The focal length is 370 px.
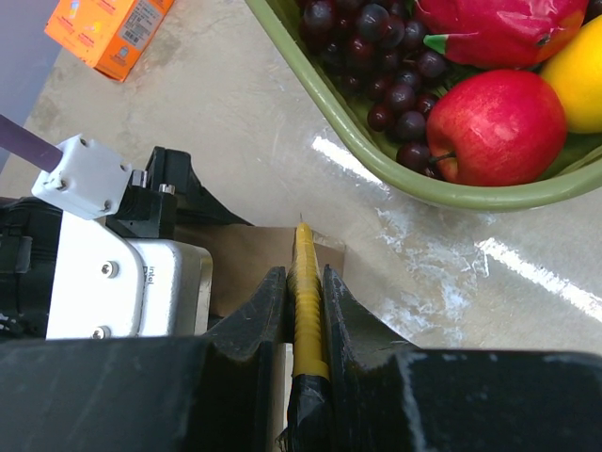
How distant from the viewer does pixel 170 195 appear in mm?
126

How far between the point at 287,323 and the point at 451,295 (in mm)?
218

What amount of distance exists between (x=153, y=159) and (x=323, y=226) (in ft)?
0.624

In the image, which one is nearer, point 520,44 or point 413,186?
point 413,186

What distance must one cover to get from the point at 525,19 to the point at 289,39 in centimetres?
13.4

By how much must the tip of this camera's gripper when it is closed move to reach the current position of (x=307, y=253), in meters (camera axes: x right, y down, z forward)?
(0.001, -0.009, 0.006)

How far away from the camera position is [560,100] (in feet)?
0.726

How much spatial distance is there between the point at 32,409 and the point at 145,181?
158mm

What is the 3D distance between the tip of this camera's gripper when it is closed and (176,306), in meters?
0.052

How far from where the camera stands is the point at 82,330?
0.117 m

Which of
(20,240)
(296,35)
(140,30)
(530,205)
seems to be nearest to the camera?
(530,205)

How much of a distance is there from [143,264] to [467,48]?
9.01 inches

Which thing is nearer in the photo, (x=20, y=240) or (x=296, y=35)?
(x=20, y=240)

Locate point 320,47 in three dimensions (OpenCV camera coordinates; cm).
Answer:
(0.8, -13.1, 26.2)

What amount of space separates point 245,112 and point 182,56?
113mm

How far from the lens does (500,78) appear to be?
8.29 inches

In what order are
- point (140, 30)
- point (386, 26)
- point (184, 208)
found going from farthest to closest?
1. point (140, 30)
2. point (386, 26)
3. point (184, 208)

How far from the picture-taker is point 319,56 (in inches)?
10.77

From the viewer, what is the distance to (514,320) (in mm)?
282

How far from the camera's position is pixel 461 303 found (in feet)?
0.972

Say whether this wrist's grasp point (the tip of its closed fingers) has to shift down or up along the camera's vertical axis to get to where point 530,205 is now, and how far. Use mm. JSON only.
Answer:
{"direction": "up", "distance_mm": 28}

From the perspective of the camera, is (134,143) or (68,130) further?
(68,130)

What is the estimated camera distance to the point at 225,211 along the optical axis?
24.6 cm

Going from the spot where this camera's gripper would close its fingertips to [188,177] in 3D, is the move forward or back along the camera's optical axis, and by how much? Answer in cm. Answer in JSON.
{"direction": "forward", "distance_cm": 3.5}

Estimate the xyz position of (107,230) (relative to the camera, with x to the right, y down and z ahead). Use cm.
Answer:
(-6.5, 0.0, 11.9)

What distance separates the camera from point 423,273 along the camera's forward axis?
1.010 feet

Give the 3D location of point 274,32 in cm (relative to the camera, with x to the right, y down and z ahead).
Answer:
(-1.7, -9.8, 18.0)
